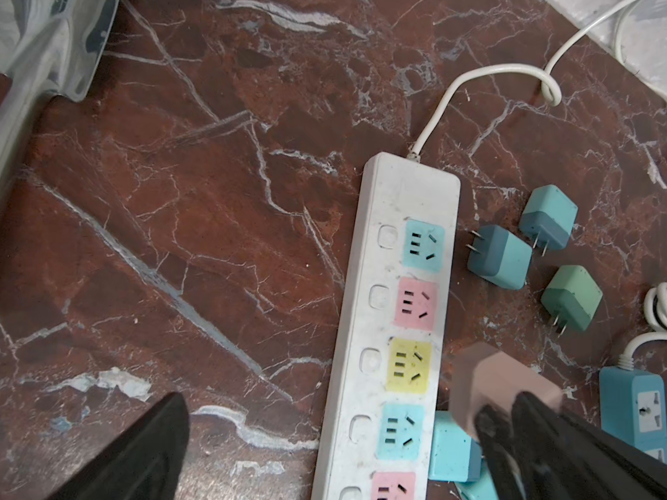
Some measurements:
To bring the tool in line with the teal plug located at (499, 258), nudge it right.
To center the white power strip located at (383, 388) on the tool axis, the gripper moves 0.9 inches right and 4.7 inches down.
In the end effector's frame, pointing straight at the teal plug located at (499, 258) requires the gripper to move down.
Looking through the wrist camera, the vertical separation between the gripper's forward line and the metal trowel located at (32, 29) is 3.6 inches up.
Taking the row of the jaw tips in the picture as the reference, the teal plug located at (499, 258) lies above it.
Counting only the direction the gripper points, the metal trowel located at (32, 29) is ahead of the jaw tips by 6.7 inches.
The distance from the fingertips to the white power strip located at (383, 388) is 6.3 inches.
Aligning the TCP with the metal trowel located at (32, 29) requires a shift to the left.
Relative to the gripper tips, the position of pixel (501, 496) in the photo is lower.
